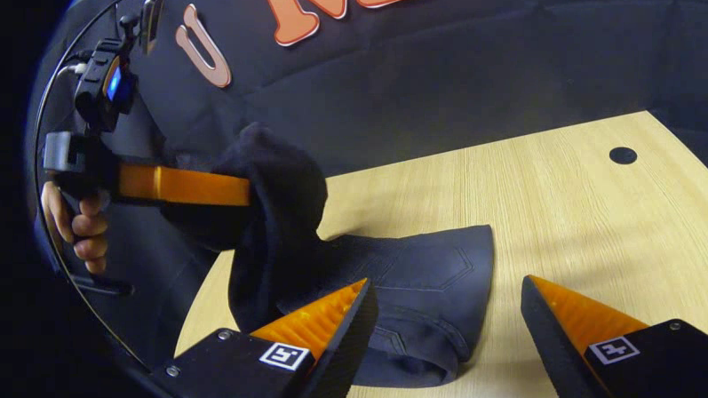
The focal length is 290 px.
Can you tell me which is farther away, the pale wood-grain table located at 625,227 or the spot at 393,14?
the spot at 393,14
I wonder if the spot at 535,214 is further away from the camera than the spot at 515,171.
nope
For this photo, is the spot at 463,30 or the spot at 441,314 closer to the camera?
the spot at 441,314
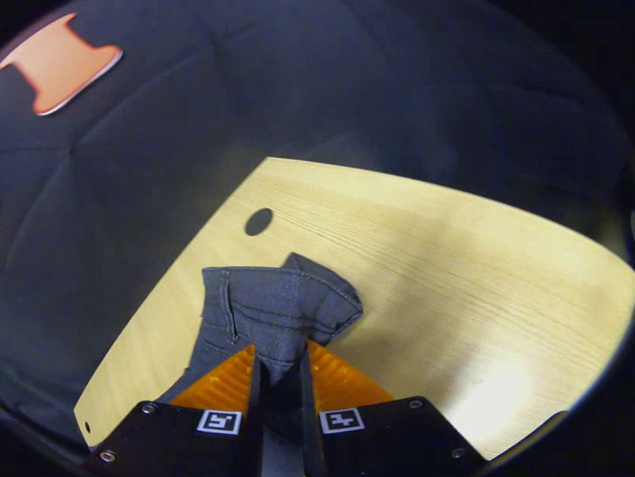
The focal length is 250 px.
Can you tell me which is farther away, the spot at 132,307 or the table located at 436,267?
the spot at 132,307
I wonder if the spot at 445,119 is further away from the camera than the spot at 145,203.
yep
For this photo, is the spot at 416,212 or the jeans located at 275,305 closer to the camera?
the jeans located at 275,305
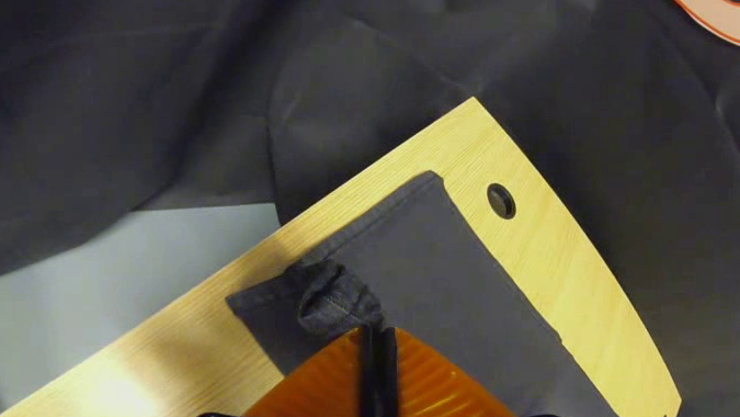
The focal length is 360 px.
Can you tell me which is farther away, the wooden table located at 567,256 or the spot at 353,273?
the wooden table located at 567,256
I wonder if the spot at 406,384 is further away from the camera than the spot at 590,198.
nope
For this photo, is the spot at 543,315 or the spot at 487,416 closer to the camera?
the spot at 487,416
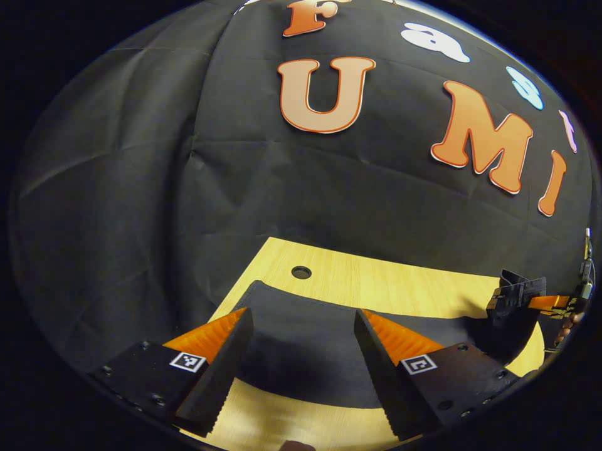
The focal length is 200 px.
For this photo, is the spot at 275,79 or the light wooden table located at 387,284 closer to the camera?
the spot at 275,79
